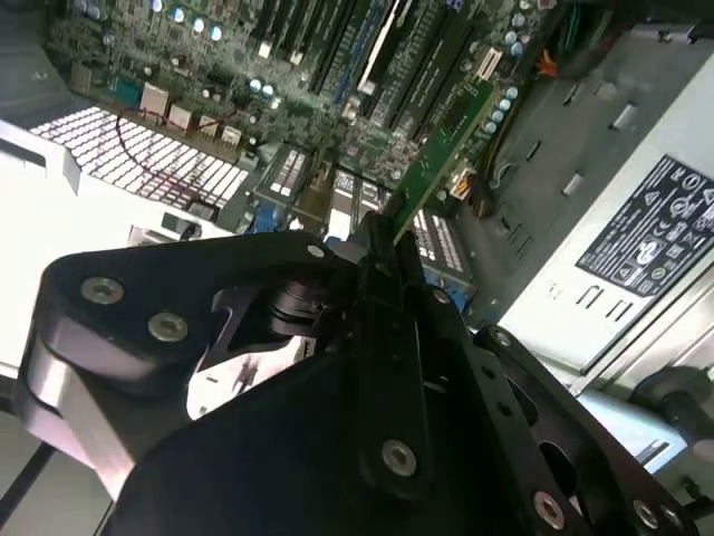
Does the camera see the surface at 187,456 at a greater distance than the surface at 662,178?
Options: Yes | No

No

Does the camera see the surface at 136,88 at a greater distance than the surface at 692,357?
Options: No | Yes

No

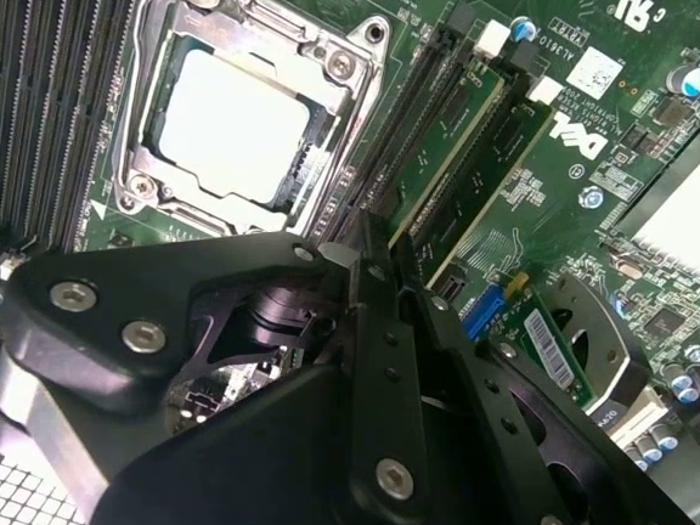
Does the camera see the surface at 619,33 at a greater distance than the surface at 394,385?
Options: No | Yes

Yes

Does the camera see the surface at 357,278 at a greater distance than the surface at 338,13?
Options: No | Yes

No

